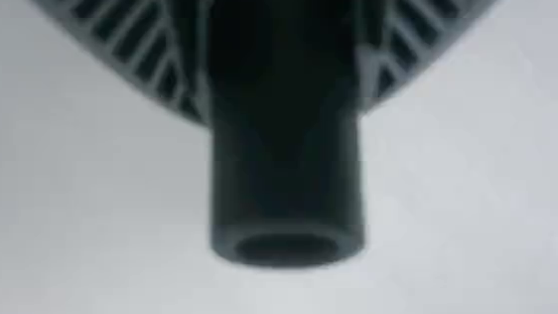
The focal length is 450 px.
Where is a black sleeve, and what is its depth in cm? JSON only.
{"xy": [285, 183], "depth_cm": 6.5}
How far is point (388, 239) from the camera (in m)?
0.184
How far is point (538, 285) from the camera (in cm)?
18.3
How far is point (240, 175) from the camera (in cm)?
6.8
